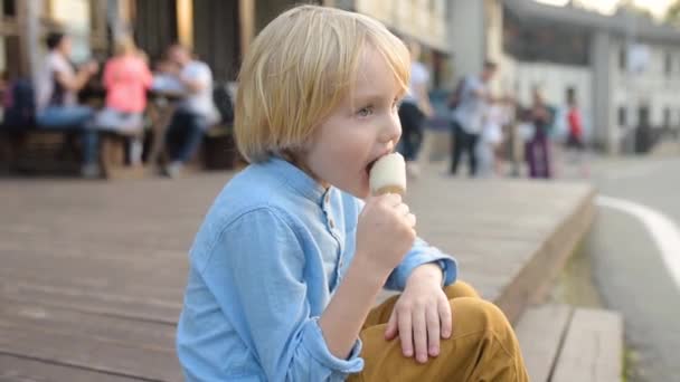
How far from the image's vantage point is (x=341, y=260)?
4.34 feet

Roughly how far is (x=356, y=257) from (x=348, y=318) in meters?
0.10

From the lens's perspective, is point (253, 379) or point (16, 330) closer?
point (253, 379)

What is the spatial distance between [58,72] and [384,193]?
6.70 metres

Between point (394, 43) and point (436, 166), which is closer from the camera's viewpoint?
point (394, 43)

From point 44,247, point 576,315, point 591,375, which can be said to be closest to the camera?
point 591,375

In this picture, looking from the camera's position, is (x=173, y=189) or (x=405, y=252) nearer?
(x=405, y=252)

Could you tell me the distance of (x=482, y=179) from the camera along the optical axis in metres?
7.74

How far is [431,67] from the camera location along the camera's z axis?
21.7 m

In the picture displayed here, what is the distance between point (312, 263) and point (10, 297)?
167cm

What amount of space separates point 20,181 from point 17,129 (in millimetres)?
730

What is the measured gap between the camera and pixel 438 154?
17906mm

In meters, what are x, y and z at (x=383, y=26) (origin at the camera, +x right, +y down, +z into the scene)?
(0.08, -0.29, 1.26)

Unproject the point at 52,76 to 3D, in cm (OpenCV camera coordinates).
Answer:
(-292, -116, 722)

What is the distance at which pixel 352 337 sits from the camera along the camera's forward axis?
43.9 inches

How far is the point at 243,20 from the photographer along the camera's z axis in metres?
10.7

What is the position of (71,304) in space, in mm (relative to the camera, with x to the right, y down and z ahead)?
(-880, 372, 2332)

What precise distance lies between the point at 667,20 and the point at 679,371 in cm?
6020

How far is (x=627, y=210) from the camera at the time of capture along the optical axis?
7219 millimetres

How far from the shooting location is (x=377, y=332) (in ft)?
4.16

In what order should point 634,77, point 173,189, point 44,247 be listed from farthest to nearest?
point 634,77 → point 173,189 → point 44,247

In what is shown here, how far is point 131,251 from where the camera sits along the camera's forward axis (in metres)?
3.23

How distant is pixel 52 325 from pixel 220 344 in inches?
44.2
